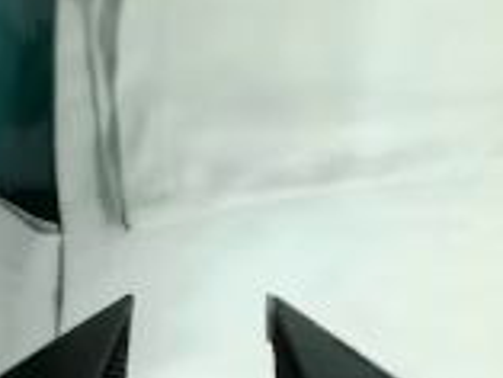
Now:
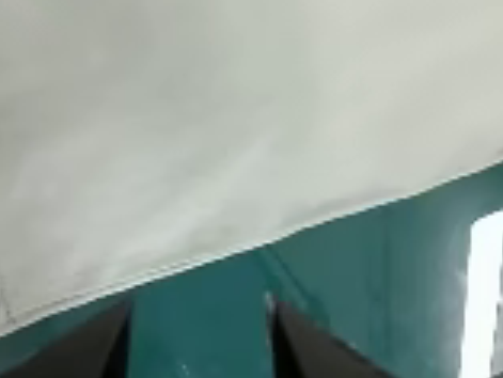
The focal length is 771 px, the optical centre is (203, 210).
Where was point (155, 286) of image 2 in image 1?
out of view
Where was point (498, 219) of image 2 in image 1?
out of view
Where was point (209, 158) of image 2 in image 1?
out of view
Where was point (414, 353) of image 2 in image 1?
out of view
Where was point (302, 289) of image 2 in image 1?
out of view
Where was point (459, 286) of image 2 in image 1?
out of view
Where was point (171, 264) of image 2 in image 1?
out of view
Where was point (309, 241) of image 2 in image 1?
out of view
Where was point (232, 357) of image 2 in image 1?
out of view
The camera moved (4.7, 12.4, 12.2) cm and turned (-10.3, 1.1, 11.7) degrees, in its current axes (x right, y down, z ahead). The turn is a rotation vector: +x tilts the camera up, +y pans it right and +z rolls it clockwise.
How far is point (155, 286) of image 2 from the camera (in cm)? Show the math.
Same point in image 1: out of view, so can't triangulate
Estimated depth: about 24.5 cm
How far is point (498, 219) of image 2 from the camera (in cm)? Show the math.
Same point in image 1: out of view, so can't triangulate
Estimated depth: about 29.5 cm
